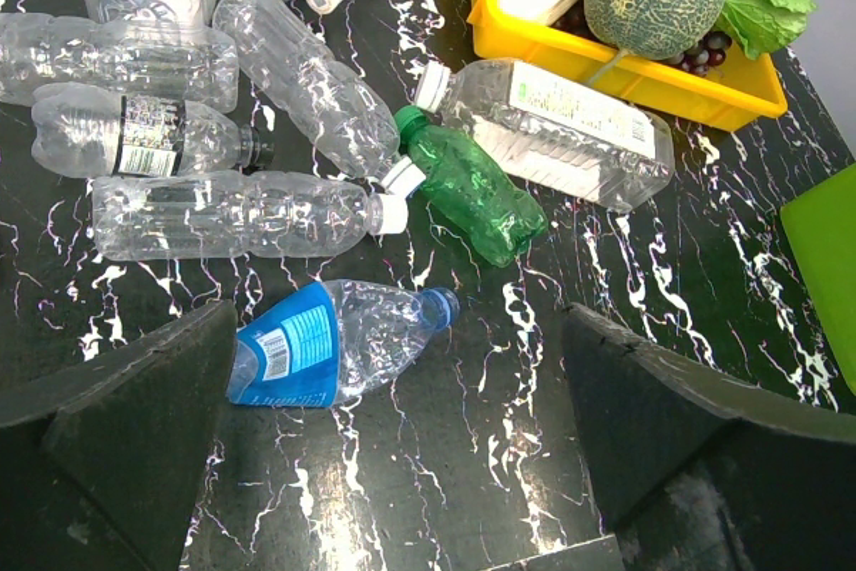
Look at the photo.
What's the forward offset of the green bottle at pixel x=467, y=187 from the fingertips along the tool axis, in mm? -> 237 mm
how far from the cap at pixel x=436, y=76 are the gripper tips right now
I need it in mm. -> 357 mm
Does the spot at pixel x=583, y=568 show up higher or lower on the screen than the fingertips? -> Lower
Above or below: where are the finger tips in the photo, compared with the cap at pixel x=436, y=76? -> Below
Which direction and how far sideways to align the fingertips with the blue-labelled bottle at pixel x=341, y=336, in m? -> Left by 0.038 m
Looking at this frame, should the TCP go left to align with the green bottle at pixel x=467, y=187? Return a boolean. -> False
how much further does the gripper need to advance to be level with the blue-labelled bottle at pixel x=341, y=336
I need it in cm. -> 10.2 cm
